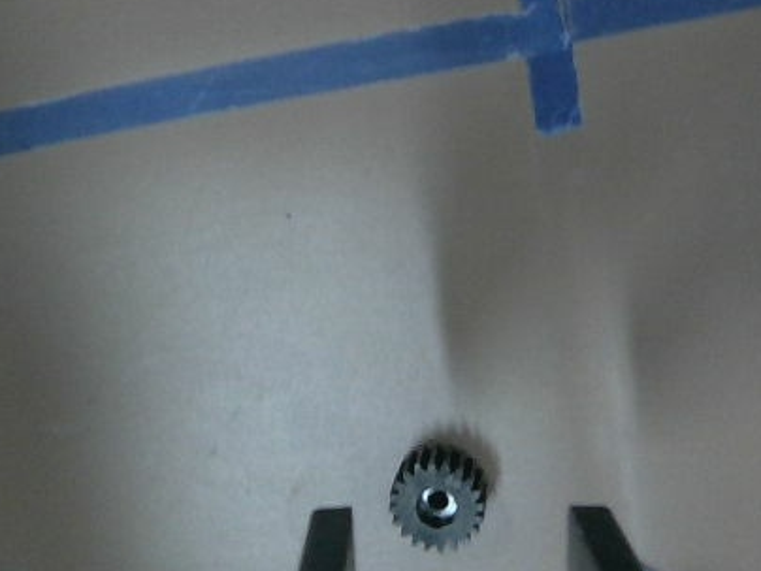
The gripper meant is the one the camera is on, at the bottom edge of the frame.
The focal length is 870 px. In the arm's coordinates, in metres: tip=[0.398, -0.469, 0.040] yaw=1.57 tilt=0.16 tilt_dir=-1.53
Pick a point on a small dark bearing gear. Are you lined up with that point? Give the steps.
Small dark bearing gear: pixel (439, 489)
Going straight down, the gripper lands at: (475, 488)
Gap right in the picture: about -0.008 m
Gap up in the picture: about 0.000 m
Picture right, in the arm's axes = (cos(yaw), sin(yaw)) = (cos(1.57), sin(1.57)) = (0.001, 1.000)
Picture up, in the arm's axes = (-sin(yaw), cos(yaw)) = (-1.000, 0.001)
Move = gap right * picture right + gap up * picture up = -0.008 * (0.001, 1.000) + 0.000 * (-1.000, 0.001) = (0.000, -0.008) m
New position = tip + move = (0.398, -0.469) + (0.000, -0.008) = (0.398, -0.477) m
Distance to move = sqrt(0.000^2 + (-0.008)^2) = 0.008 m
Lined up (within 0.02 m)? 0.008 < 0.02, so yes
